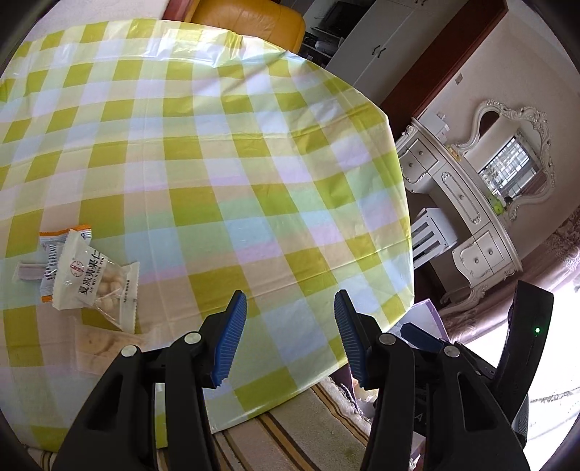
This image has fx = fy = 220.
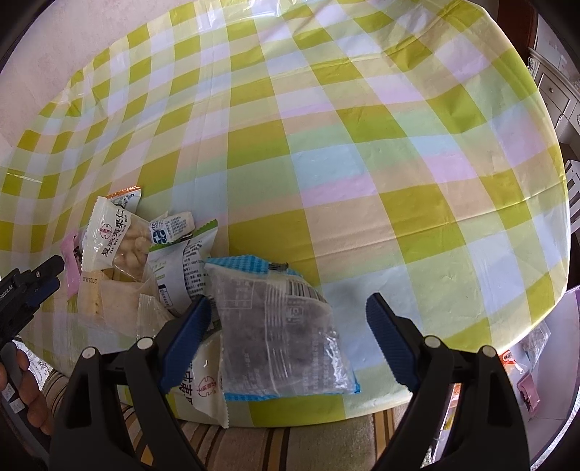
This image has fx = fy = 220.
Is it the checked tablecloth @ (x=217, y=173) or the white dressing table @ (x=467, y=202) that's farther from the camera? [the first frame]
the white dressing table

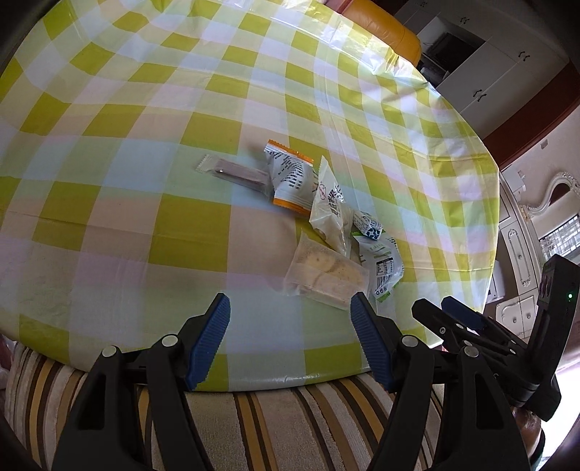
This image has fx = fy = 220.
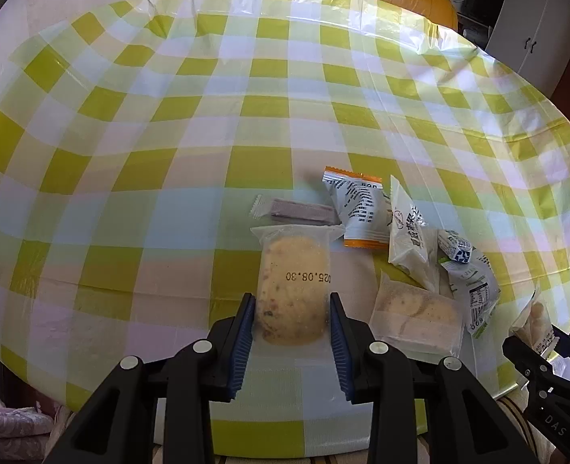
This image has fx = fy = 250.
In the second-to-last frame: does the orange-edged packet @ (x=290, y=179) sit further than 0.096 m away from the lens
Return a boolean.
true

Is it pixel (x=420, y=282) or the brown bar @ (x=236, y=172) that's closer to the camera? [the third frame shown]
the brown bar @ (x=236, y=172)

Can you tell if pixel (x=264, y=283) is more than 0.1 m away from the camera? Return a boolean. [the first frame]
true

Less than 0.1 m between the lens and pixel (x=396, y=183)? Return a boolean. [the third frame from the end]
false

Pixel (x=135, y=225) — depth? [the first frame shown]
0.188 m

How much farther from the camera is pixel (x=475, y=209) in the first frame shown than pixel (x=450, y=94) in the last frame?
0.628 m

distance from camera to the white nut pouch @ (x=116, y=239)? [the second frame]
0.138 m

